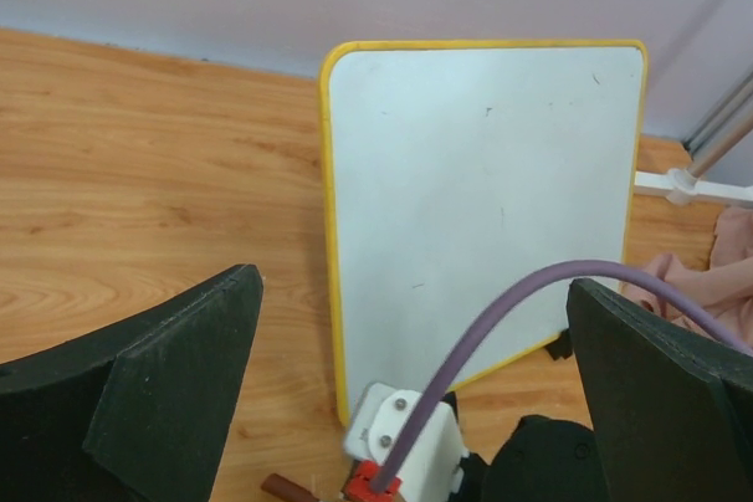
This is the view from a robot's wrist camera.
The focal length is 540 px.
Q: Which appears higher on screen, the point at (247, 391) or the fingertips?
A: The fingertips are higher in the frame.
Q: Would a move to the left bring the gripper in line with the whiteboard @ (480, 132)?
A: Nope.
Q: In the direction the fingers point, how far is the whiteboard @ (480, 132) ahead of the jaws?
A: Roughly 9 inches ahead of the tips.
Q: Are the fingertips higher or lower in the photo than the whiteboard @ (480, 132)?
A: The fingertips are lower in the photo.
